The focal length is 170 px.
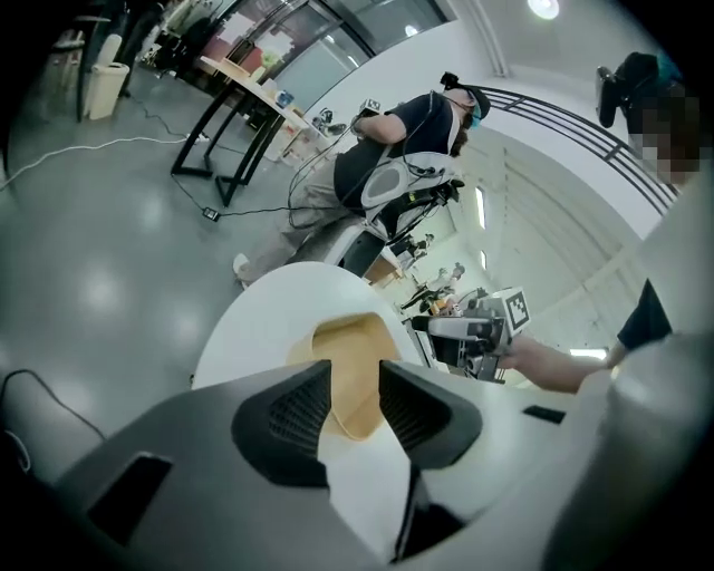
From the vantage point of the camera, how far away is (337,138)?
89.42 inches

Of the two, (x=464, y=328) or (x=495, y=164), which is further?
(x=495, y=164)

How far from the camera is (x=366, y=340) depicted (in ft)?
0.84

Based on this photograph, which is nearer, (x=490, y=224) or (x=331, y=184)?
(x=331, y=184)

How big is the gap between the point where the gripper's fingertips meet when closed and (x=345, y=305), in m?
0.20

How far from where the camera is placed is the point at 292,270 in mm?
230

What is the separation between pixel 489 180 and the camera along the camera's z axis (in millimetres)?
2271

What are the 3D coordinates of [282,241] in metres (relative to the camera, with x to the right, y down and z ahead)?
(-0.334, -0.189, 0.727)

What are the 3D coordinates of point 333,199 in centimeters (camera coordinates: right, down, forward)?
(-8.8, -32.6, 61.4)

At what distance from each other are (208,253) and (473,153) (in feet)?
12.49

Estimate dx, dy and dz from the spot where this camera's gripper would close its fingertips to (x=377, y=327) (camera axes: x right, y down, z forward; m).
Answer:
(0.026, 0.016, 0.143)

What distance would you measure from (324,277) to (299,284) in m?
0.07

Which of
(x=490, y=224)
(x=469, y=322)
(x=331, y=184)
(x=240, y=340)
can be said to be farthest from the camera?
(x=490, y=224)

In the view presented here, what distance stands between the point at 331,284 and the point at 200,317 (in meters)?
0.76

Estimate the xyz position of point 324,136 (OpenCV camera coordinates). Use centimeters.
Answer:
(-50.2, -232.4, 216.4)

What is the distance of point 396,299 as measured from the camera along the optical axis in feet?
11.72

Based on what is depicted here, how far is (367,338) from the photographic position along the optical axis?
0.26 m

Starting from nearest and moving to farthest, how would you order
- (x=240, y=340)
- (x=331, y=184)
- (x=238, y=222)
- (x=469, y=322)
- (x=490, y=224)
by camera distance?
(x=240, y=340) → (x=469, y=322) → (x=331, y=184) → (x=238, y=222) → (x=490, y=224)

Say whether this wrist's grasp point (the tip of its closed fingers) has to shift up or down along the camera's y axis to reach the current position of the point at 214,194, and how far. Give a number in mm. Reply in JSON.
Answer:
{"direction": "up", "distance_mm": 698}

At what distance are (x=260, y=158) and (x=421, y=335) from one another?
1.89 meters

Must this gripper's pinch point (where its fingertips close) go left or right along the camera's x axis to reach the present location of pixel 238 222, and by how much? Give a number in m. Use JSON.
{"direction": "left", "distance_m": 0.844}

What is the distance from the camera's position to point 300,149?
227.5 cm

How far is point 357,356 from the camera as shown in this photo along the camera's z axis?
23.4 centimetres

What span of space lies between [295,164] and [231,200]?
1931 millimetres

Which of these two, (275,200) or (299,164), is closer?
(275,200)

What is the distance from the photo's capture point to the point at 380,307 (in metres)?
0.43

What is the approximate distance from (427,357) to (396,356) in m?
1.05
